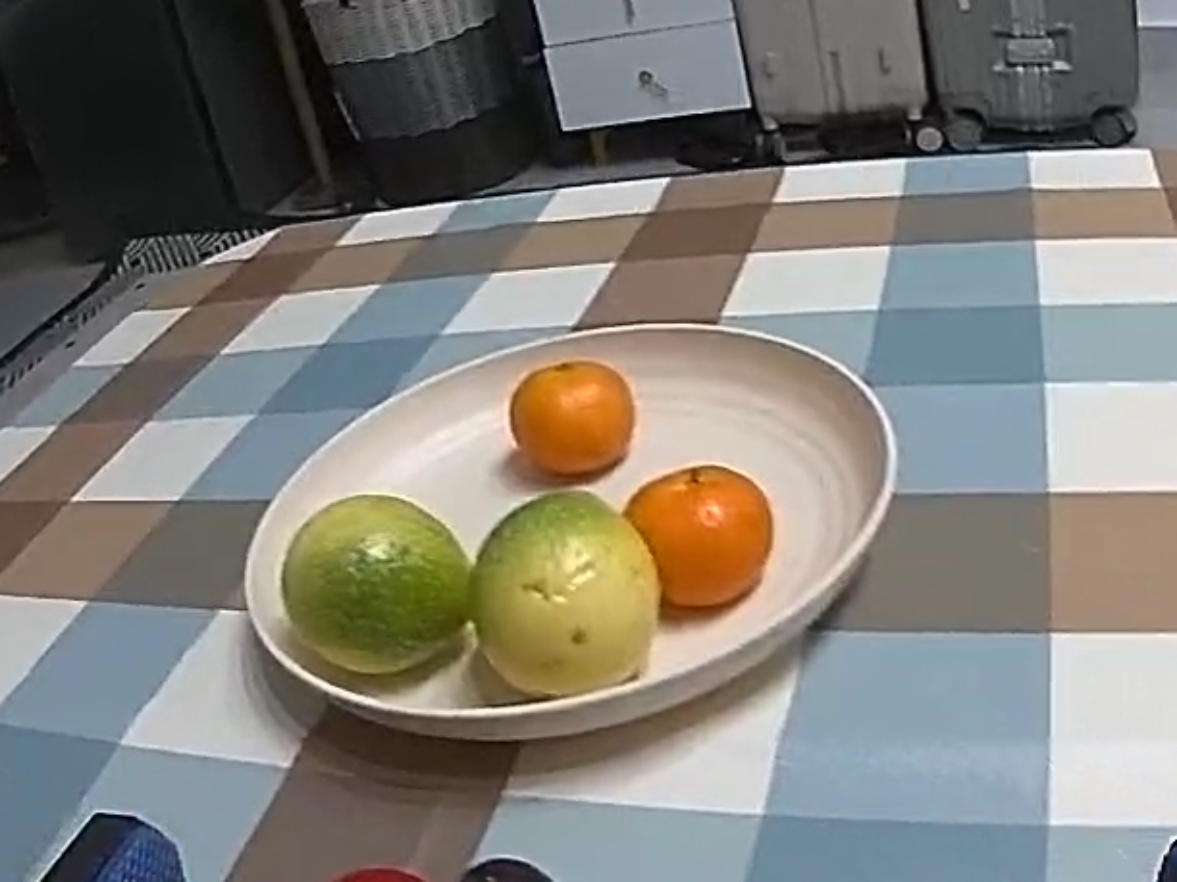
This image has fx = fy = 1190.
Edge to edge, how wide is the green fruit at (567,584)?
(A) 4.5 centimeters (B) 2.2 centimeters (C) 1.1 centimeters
A
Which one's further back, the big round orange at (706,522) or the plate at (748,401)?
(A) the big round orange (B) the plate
B
